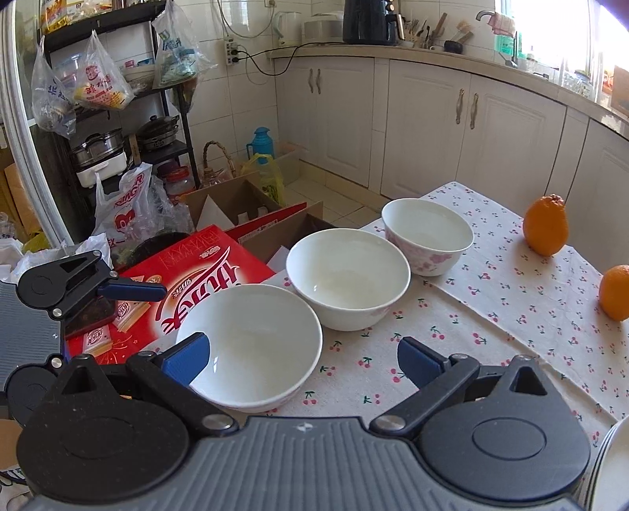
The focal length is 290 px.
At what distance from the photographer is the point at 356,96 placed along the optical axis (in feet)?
3.924

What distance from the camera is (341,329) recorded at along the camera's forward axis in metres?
0.254

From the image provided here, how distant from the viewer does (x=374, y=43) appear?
0.995m

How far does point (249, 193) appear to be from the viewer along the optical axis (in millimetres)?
1065

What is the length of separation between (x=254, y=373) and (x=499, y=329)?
247 mm

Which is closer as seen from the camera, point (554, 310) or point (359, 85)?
point (554, 310)

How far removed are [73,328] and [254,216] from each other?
31.80 inches

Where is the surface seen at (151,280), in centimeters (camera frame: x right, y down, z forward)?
(-31.0, 2.2, 53.7)

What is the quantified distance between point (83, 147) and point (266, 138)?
3.249 feet

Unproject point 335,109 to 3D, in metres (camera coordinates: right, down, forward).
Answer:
(0.158, -0.825, 1.342)

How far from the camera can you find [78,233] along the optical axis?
3.295 feet

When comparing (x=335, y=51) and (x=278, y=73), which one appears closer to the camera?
(x=335, y=51)

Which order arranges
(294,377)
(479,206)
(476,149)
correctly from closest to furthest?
1. (294,377)
2. (479,206)
3. (476,149)

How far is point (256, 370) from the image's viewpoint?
0.234 metres

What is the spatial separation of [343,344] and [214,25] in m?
1.723

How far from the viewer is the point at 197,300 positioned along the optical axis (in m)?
0.484

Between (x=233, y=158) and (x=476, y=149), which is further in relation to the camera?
(x=233, y=158)

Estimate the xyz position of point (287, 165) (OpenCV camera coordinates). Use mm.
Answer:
(-104, -625, 1673)

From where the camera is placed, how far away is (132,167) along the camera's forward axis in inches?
41.30

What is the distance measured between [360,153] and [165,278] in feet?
3.829

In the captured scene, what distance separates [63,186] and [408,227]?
1341 mm

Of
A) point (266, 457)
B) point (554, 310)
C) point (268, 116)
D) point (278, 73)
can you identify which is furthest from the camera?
point (268, 116)

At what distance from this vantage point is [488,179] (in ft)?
2.986
